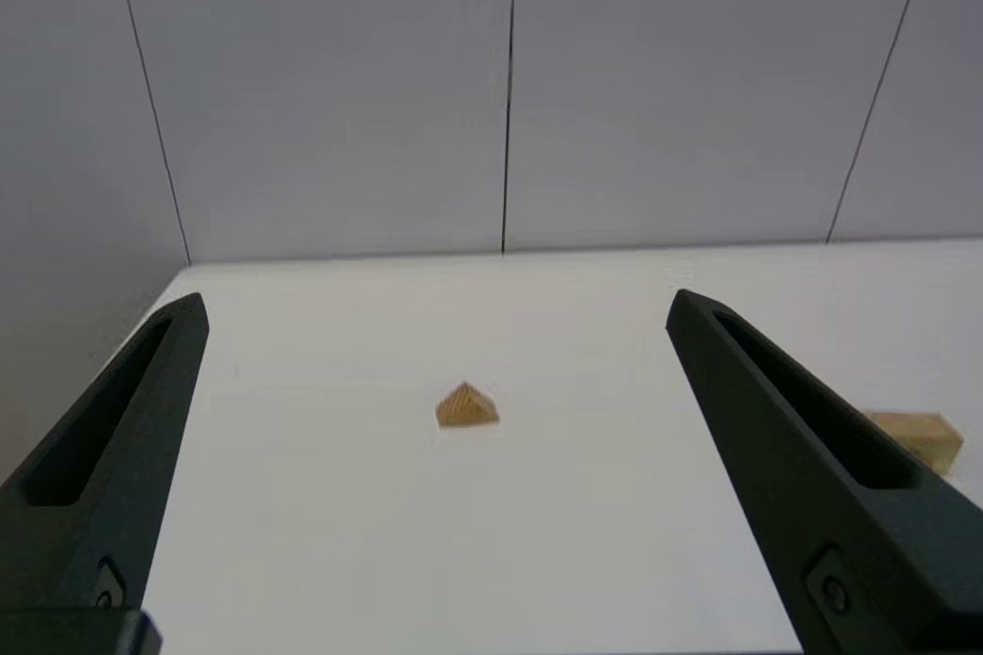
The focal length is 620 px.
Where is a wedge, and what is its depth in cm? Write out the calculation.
Pixel: (467, 407)
Endpoints: (438, 406), (494, 403)
Size in the image = √((494 − 438)² + (406 − 403)²) = 56 px
Physical size ≈ 4.5 cm
Depth = focal length × physical size / size in the image = 620 × 4.5 / 56 = 49.8 cm
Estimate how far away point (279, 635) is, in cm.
33.7
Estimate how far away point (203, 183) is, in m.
0.727
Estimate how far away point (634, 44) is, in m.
0.636
